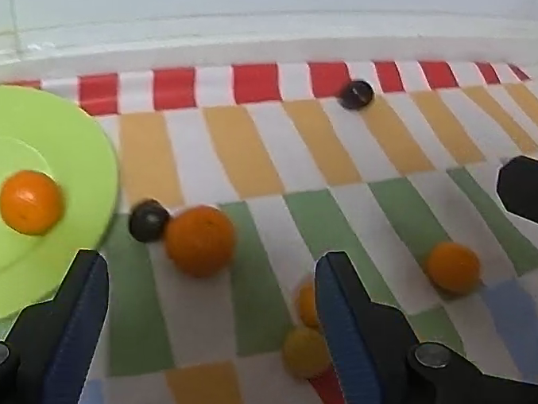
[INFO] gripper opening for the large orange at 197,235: 4.0 centimetres.
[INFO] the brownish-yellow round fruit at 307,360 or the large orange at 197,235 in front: The brownish-yellow round fruit.
